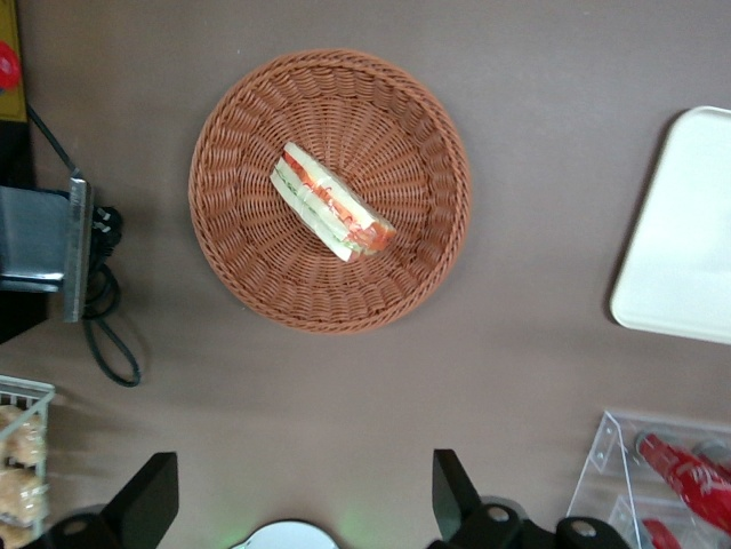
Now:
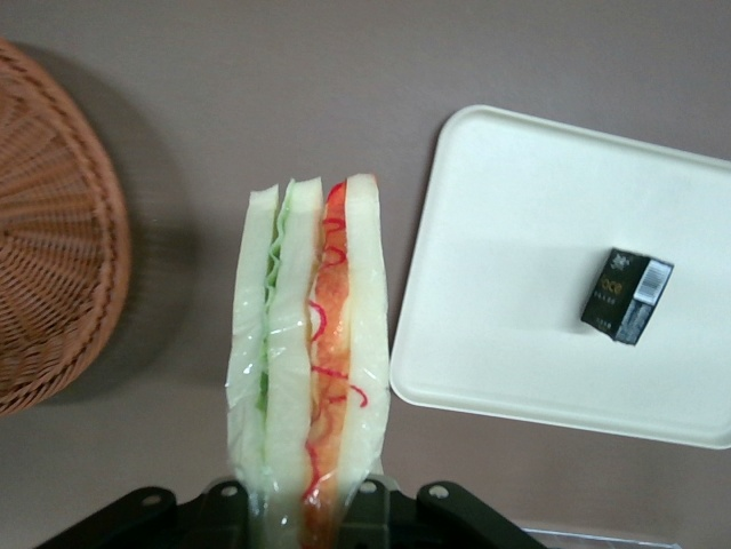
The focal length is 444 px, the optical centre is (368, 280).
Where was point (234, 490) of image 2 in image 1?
on the gripper
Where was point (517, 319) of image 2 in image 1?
[708, 264]
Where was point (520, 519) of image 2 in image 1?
[690, 416]
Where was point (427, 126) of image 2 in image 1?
[659, 122]
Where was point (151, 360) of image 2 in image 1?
[441, 296]
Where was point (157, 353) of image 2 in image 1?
[445, 291]
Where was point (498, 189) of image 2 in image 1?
[707, 167]
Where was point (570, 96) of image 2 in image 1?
out of view
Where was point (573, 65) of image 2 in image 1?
out of view
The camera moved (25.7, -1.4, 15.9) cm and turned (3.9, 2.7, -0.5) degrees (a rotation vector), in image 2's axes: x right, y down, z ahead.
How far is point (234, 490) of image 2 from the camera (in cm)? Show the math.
In image 1: it moves with the camera, so can't triangulate
Depth ≈ 11.3 cm
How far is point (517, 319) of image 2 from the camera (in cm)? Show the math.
In image 1: (708, 264)
Lens distortion: small
With the camera's turn undone = (708, 264) rotated by (-3.9, -2.7, 0.5) degrees = (676, 297)
Parallax in x = 676 - 517 = 159 px
Pixels from centre = 676 - 368 = 308 px
Depth = (focal length * move right - pixels from centre * move ahead) / parallax = (444 * 25.7 - 308 * 15.9) / 159 = (11410.8 - 4897.2) / 159 = 6513.6 / 159 = 41.0 cm
